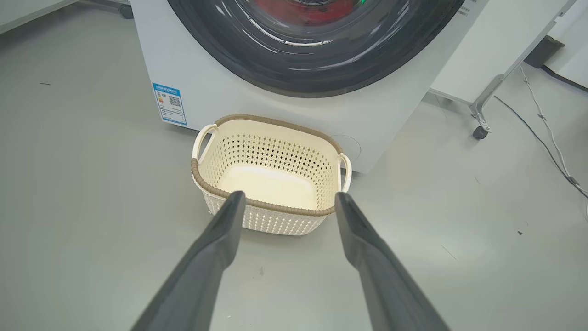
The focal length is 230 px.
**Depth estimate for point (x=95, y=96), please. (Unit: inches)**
approximately 25in

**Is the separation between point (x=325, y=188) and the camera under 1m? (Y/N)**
Y

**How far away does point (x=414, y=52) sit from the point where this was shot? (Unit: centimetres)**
approximately 35cm

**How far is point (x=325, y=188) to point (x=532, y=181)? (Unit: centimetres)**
approximately 101cm

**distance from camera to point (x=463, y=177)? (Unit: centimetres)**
approximately 80cm

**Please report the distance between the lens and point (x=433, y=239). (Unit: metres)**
approximately 0.60m

